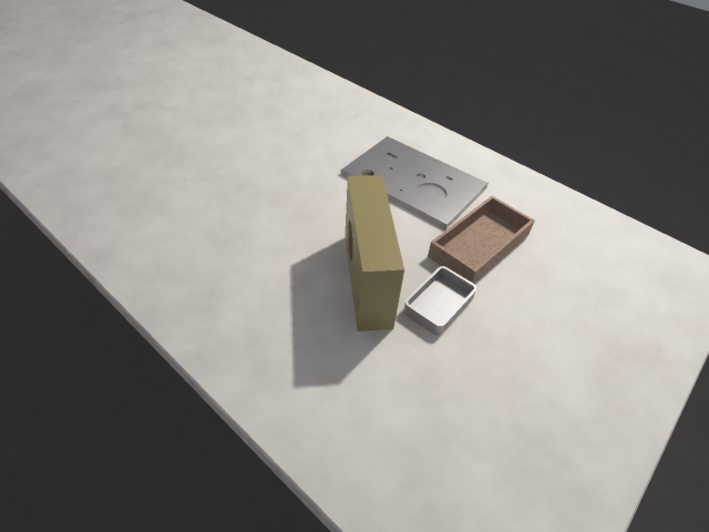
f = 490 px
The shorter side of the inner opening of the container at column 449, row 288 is 5 centimetres.
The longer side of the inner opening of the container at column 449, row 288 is 8 centimetres.
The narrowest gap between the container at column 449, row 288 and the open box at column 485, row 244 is 1 centimetre.
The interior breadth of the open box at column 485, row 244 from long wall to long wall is 6 centimetres.
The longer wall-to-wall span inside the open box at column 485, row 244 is 13 centimetres.
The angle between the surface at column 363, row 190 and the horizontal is 0°.
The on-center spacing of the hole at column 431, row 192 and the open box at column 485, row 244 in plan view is 11 centimetres.
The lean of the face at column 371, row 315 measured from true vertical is 0°.
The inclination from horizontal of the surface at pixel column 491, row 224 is 0°.
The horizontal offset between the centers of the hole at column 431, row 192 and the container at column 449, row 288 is 20 centimetres.
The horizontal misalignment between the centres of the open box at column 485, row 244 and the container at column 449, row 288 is 12 centimetres.
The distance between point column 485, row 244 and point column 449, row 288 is 10 centimetres.
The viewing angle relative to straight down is 42°.
